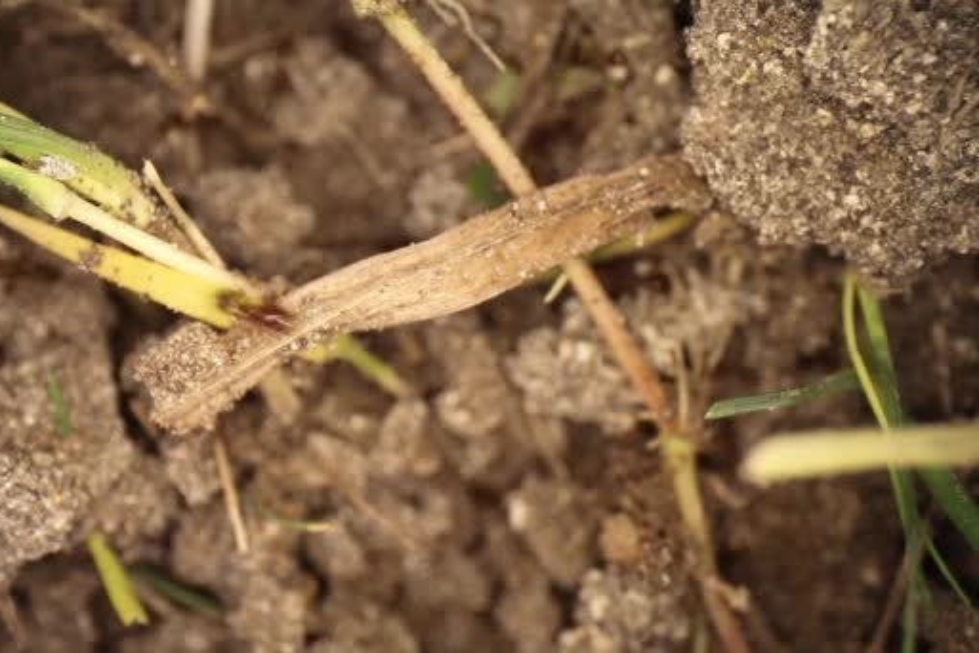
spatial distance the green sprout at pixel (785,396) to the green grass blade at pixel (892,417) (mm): 9
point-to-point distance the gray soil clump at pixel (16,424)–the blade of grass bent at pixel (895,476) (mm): 65
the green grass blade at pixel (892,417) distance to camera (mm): 106
